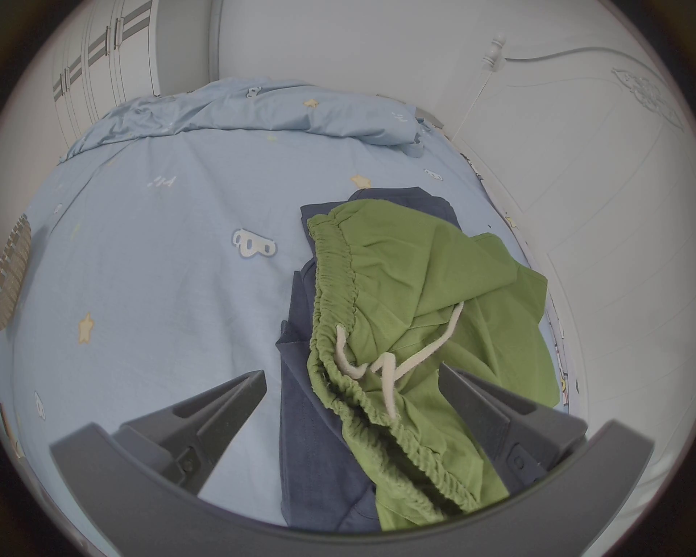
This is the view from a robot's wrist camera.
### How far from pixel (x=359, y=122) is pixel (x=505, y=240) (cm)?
About 42.1 centimetres.

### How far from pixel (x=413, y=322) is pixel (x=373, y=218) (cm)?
About 10.5 centimetres.

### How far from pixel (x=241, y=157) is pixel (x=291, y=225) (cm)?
About 19.6 centimetres.

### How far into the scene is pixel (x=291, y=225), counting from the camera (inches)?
About 8.4 inches.

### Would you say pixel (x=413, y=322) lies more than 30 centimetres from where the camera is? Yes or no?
No.

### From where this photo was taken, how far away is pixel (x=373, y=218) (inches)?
About 7.1 inches.

